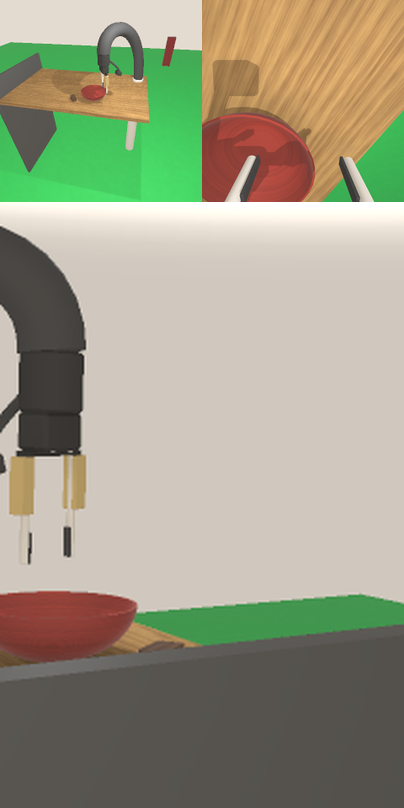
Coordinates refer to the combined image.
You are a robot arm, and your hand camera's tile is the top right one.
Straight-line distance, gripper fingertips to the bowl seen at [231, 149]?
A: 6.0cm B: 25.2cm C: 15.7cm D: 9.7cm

C: 15.7cm

